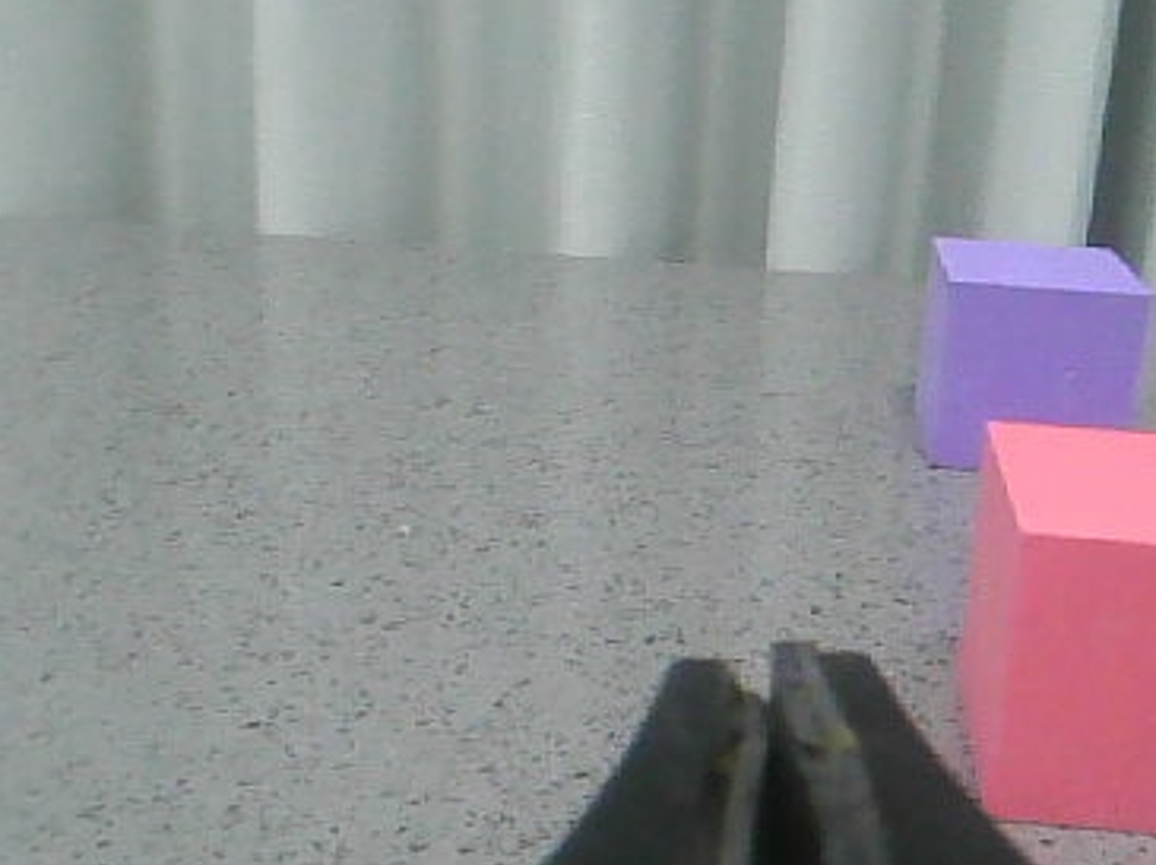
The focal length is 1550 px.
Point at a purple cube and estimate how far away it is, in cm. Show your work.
Pixel: (1030, 324)
Endpoints: (922, 350), (1140, 366)
Span in pixels = √((1140 - 922)² + (366 - 350)²) = 219 px
Actual span ≈ 6.6 cm
Depth = focal length · actual span / span in pixels = 1550 · 6.6 / 219 = 46.7 cm
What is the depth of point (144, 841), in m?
0.27
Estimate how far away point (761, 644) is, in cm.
36.0
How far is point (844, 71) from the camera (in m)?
0.68
